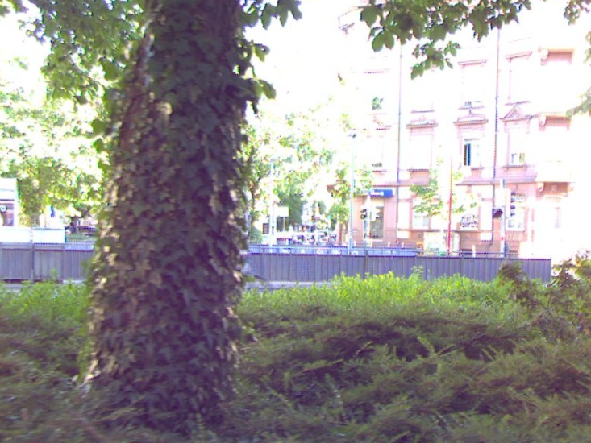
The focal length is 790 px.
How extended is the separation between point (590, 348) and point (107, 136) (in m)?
3.57

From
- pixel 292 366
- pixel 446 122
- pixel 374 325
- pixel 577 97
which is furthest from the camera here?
pixel 446 122

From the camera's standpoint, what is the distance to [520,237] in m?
42.8

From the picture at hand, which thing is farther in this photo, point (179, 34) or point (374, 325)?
point (374, 325)

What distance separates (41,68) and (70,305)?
6338 mm

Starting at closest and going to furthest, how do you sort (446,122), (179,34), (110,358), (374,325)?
(110,358), (179,34), (374,325), (446,122)

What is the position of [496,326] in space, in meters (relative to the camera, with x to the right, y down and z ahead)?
(1.61, 0.81, 6.32)

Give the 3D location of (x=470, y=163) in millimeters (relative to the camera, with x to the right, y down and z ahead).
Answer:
(10812, -3404, 49254)

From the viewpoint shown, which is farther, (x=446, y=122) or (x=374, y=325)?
(x=446, y=122)

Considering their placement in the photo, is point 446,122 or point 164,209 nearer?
point 164,209

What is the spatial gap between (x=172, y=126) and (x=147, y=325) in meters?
0.94

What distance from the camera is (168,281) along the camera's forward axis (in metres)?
3.87

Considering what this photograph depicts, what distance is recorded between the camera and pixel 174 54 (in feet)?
13.0

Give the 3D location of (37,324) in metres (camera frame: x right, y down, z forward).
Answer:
(-1.98, 0.75, 6.05)

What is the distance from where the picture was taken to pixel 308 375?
18.0ft

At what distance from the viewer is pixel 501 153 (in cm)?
4777

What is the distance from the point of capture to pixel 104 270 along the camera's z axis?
3866mm

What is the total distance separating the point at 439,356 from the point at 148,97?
257 centimetres

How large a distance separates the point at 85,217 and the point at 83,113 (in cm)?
62

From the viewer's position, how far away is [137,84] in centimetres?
393

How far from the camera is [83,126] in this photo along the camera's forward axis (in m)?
4.17

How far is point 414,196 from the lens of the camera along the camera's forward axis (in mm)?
51754

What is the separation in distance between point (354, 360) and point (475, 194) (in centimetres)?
4135
